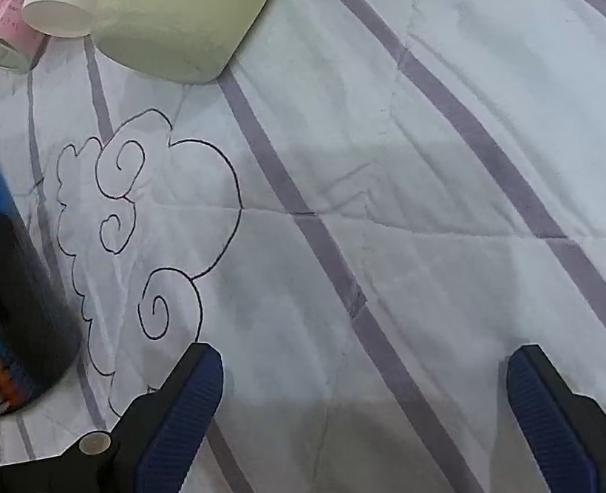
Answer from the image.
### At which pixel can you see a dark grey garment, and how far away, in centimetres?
No dark grey garment in view, so I can't say.

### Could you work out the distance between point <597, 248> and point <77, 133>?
Just about 24.2 cm.

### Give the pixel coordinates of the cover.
<446, 171>

